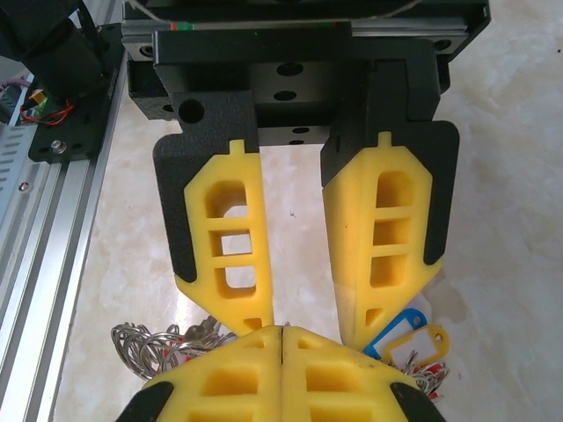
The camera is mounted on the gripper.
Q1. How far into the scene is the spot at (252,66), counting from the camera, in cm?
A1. 8.5 cm.

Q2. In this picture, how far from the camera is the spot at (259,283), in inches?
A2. 3.8 in.

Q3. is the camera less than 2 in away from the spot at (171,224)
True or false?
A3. False.

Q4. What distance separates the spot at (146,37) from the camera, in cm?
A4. 8.9 cm.

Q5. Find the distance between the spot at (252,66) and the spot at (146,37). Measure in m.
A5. 0.030 m.

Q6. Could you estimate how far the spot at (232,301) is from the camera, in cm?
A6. 9.7 cm.

